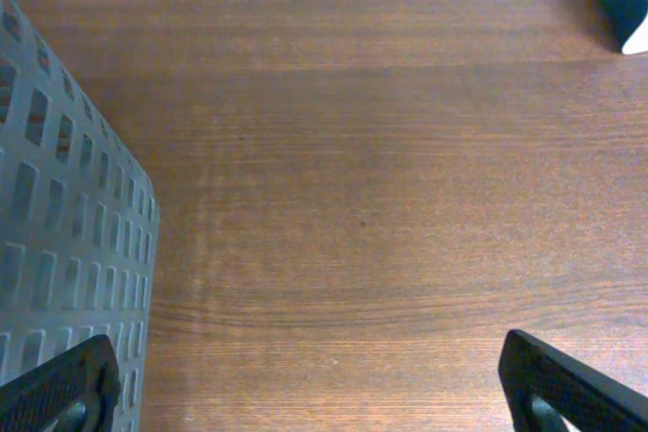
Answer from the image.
### Would you need to slide right to line up with the grey perforated basket at (23, 240)?
No.

### Would a 4cm advance of the TCP along its approach vector fall short of the grey perforated basket at (23, 240)?
Yes.

